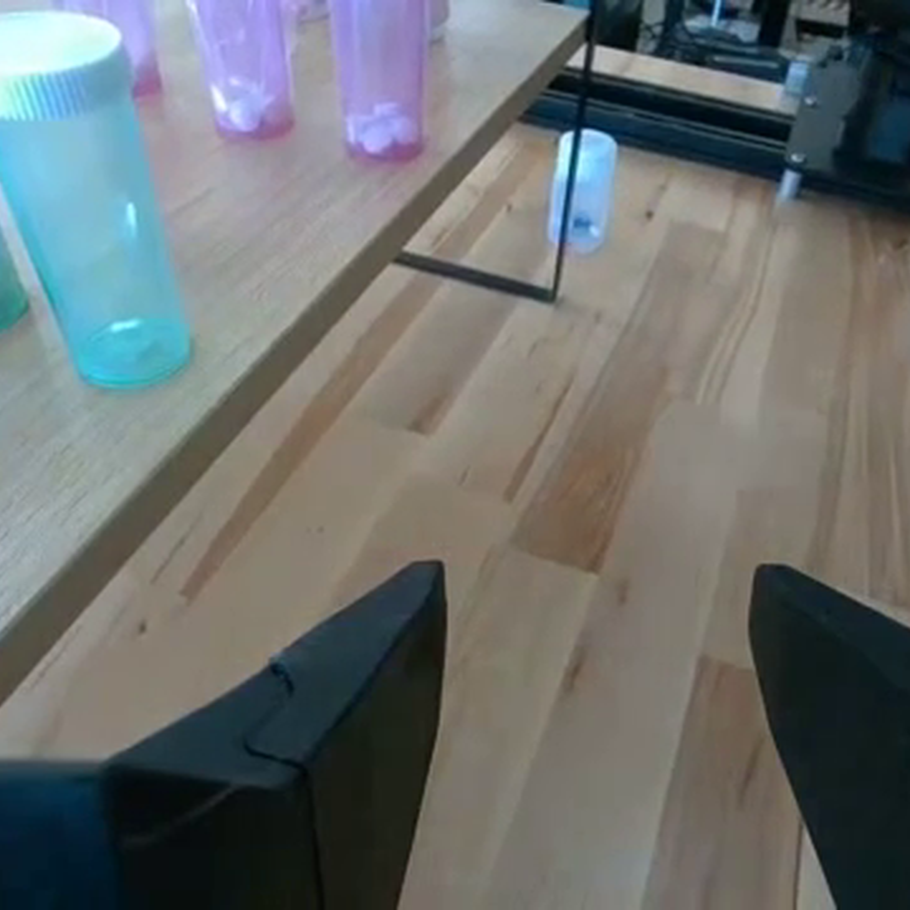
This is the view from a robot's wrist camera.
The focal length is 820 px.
Relative to my fingers, the pink bottle at pixel <266, 115> is on my left.
From the hand's current position, the white cap at pixel <31, 64> is to the left.
In the tool frame, the up-or-down offset from the tool line to the white cap at pixel <31, 64> is 70 mm up.
Measured along the approach axis, the fingertips are short of the pink bottle at pixel <266, 115> by 159 mm.
